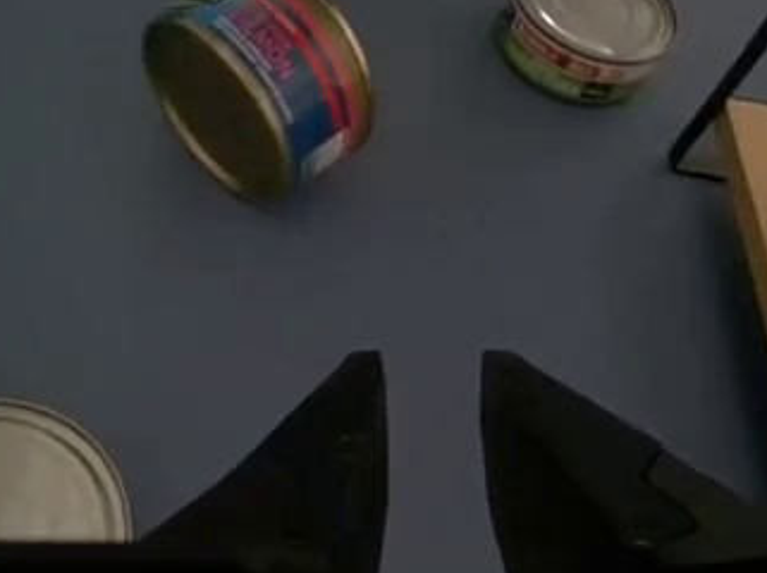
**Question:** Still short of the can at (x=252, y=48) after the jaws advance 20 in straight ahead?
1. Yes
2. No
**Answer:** 2. No

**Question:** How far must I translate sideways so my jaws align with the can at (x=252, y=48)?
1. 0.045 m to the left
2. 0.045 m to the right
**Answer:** 1. 0.045 m to the left

